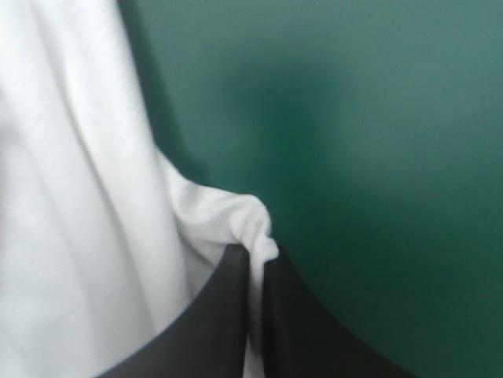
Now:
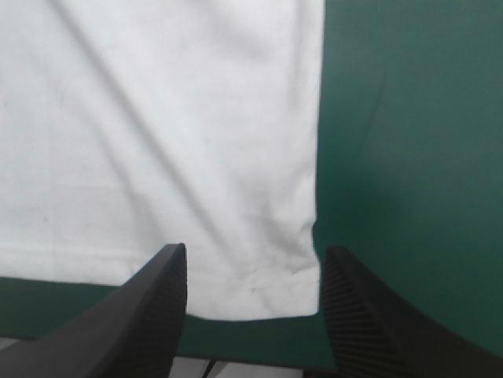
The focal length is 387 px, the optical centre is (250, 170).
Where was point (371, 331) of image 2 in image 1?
on the gripper
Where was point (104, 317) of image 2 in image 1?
on the gripper
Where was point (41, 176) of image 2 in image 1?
out of view
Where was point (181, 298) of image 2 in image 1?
on the gripper
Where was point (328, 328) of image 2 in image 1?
on the gripper
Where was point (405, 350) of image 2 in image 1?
on the gripper
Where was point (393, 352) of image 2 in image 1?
on the gripper
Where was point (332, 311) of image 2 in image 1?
on the gripper
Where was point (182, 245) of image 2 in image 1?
on the gripper
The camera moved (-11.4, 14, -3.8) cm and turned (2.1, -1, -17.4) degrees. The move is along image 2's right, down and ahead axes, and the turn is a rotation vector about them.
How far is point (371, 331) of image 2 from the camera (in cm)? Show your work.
Match in image 1: it moves with the camera, so can't triangulate
Depth by eye: about 8.0 cm
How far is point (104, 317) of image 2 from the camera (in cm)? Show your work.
Match in image 1: it moves with the camera, so can't triangulate
Depth by eye: about 7.8 cm
